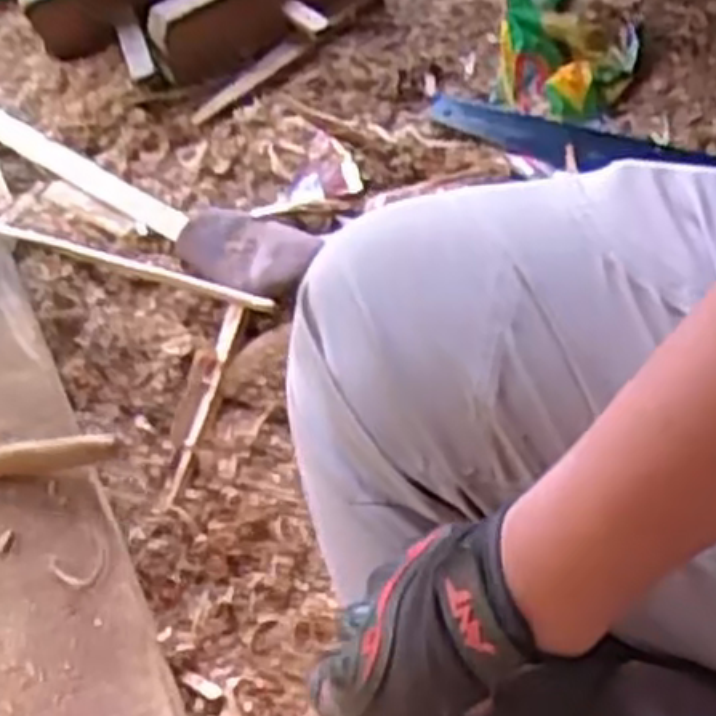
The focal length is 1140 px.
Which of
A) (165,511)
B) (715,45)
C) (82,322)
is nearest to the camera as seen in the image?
(165,511)

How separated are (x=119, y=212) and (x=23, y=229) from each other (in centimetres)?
6.9

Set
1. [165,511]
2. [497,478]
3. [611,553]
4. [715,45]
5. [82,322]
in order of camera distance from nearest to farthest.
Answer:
[611,553]
[497,478]
[165,511]
[82,322]
[715,45]

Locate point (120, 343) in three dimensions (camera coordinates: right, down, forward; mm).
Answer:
(-161, -10, 788)

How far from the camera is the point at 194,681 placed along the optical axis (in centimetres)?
66.9

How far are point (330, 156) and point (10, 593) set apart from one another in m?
0.396

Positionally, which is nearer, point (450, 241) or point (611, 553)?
point (611, 553)

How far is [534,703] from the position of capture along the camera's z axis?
404mm

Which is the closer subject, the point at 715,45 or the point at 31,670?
the point at 31,670

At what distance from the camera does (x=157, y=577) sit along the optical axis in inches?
27.82

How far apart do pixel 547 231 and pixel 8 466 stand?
358mm

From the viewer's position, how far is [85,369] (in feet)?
2.575

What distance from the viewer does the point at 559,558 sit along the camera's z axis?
389 mm

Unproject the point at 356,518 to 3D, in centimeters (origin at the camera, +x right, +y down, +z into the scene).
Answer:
(-0.1, 7.8, 55.0)

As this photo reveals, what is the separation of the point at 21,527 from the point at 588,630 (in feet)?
1.319

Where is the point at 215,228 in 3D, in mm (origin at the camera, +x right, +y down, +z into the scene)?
(-102, -93, 832)

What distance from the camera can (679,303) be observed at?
48.3 centimetres

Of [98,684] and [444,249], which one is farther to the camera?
[98,684]

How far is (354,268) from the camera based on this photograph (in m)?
0.560

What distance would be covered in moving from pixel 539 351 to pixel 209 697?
30.6cm

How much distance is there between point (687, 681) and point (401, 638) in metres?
0.159

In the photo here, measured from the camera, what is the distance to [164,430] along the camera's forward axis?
75.6 cm

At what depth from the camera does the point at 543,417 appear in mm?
487
